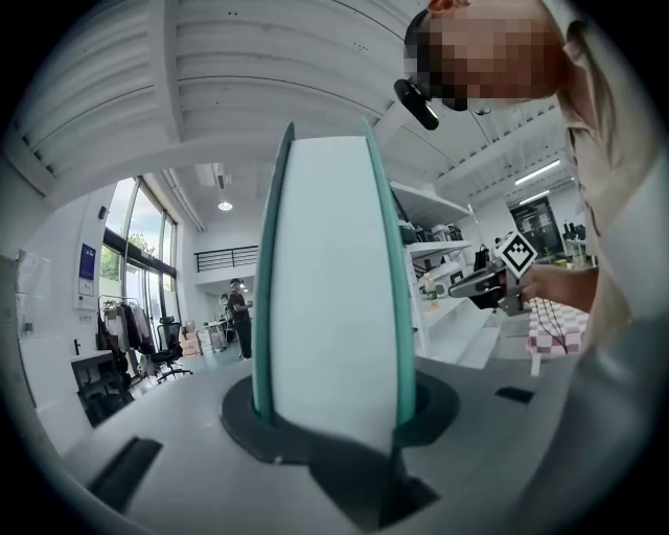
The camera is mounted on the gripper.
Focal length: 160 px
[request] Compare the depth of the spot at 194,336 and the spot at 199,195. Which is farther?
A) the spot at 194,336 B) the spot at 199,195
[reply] B
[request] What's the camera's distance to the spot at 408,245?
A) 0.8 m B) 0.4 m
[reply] A
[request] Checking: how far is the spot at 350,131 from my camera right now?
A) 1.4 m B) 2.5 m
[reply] A
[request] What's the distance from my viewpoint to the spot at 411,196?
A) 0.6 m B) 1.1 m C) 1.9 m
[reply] B
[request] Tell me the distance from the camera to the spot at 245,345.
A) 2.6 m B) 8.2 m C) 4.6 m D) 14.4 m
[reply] A
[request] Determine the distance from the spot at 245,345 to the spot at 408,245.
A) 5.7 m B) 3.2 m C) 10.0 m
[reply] B
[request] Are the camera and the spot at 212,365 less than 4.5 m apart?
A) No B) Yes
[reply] B
